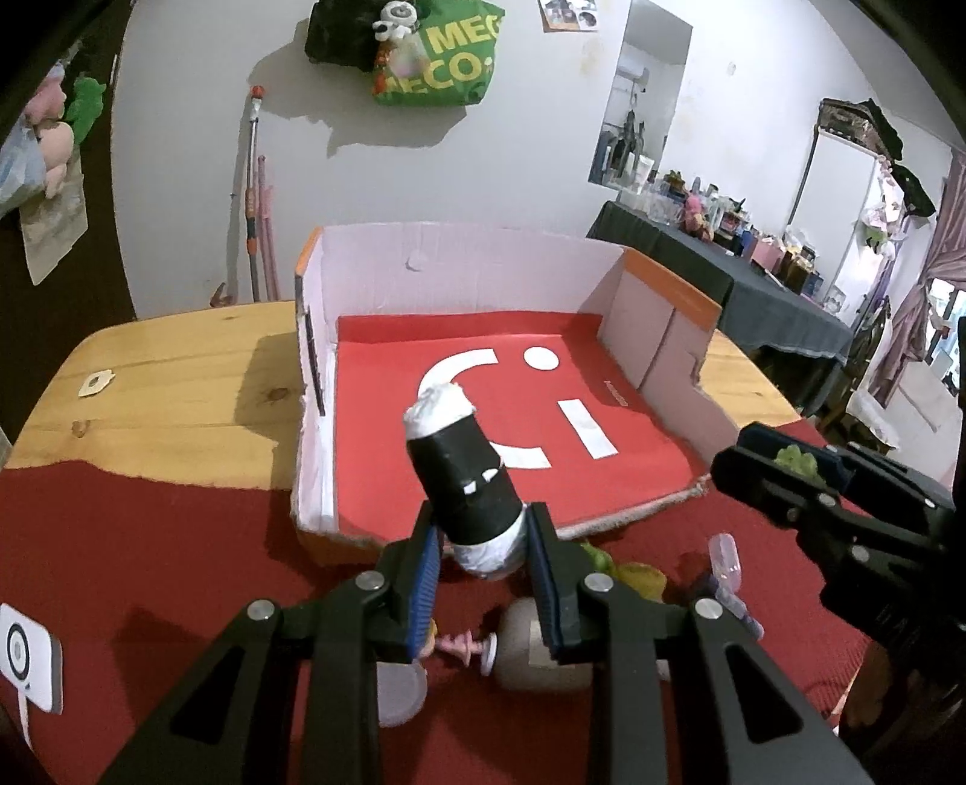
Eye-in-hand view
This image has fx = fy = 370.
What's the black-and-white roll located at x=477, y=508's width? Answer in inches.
0.9 inches or so.
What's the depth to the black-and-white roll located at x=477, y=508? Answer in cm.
It's roughly 9.8 centimeters from the lens.
